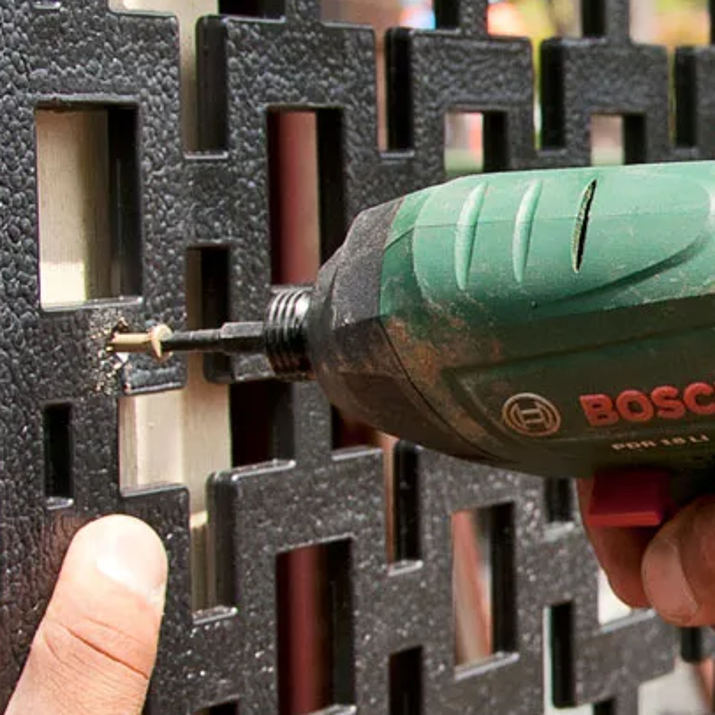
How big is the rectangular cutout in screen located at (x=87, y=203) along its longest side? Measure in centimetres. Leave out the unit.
5.1
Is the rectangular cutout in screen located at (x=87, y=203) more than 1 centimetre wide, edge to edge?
yes
